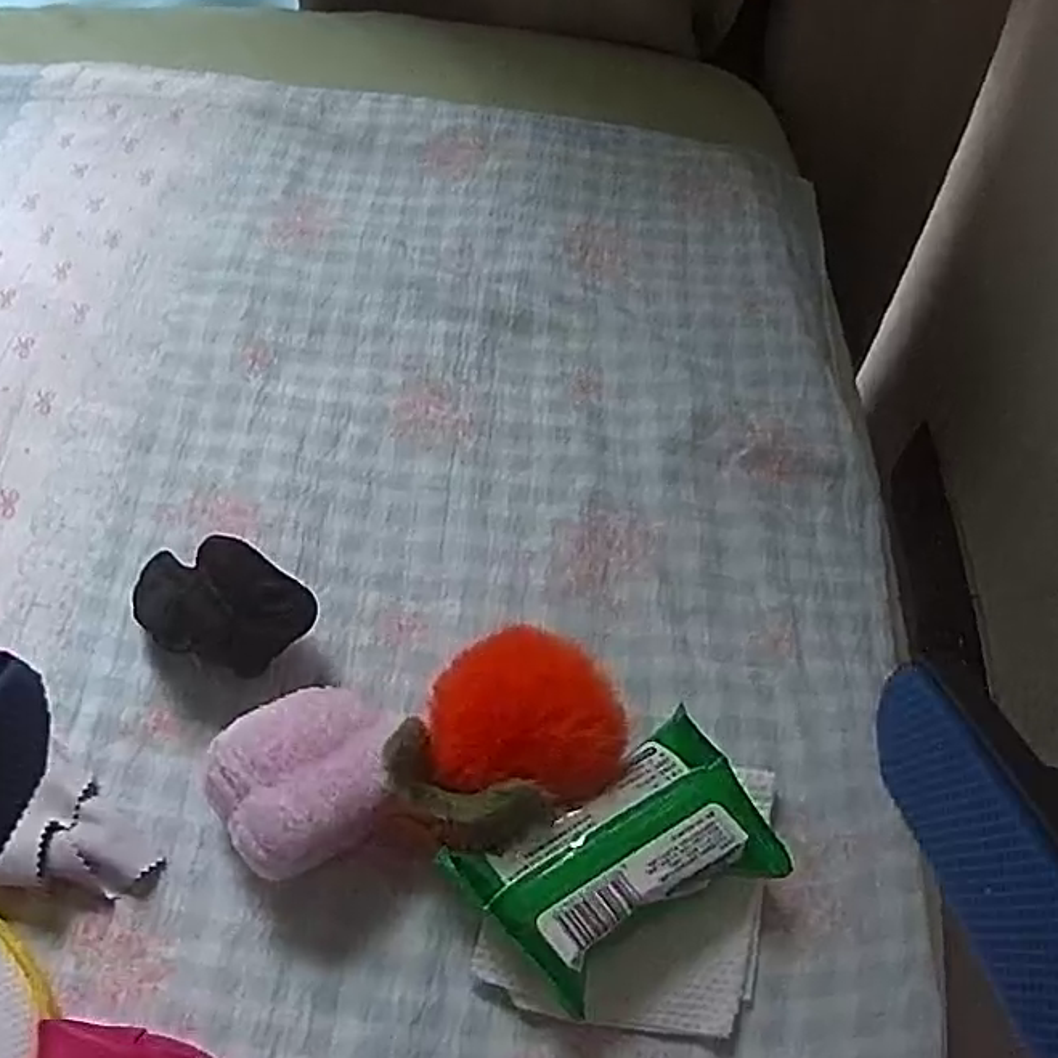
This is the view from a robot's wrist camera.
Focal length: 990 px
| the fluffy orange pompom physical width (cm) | 6.7 |
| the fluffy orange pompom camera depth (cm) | 31.2 |
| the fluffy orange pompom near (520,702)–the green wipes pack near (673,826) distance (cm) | 6.9 |
